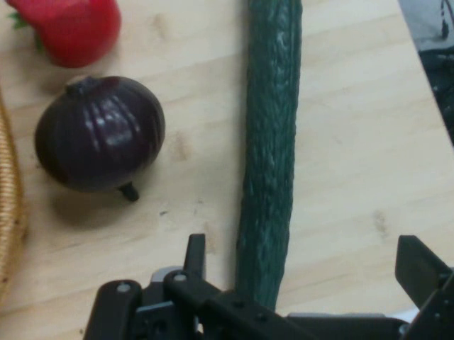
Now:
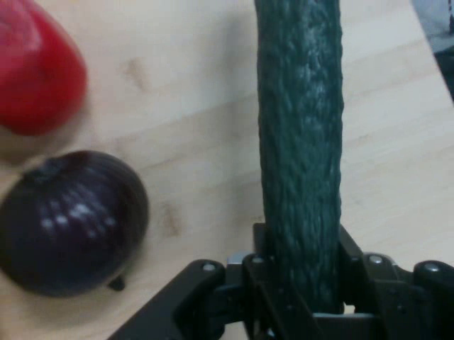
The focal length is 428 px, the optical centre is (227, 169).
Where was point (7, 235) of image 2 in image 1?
[56, 131]
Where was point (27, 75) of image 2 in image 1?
[76, 12]
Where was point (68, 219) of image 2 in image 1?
[105, 122]
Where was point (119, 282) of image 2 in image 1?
[134, 193]
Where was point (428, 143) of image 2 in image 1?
[397, 98]
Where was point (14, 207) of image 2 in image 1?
[62, 110]
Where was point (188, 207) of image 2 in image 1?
[195, 138]
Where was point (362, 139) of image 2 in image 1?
[343, 91]
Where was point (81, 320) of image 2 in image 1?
[103, 222]
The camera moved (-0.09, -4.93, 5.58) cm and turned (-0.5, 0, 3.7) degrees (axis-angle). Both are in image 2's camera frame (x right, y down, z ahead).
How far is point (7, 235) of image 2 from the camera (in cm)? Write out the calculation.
In image 1: (56, 131)
Lens distortion: small
Without the rotation = (56, 131) rotated by (0.5, 0, -3.7) degrees = (54, 138)
Disparity in y = 138 - 235 = -97 px
Pixels from centre = 138 - 169 = -31 px
Depth = (focal length * move down - pixels from centre * move ahead) / disparity = (428 * (-4.93) - (-31) * 5.58) / (-97) = (-2110.04 - (-172.98)) / (-97) = -1937.06 / (-97) = 20.0 cm
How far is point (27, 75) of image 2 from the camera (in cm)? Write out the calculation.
In image 1: (76, 12)
Lens distortion: small
Without the rotation = (76, 12) rotated by (0.5, 0, -3.7) degrees = (66, 18)
Disparity in y = 18 - 75 = -57 px
Pixels from centre = 18 - 169 = -151 px
Depth = (focal length * move down - pixels from centre * move ahead) / disparity = (428 * (-4.93) - (-151) * 5.58) / (-57) = (-2110.04 - (-842.58)) / (-57) = -1267.46 / (-57) = 22.2 cm
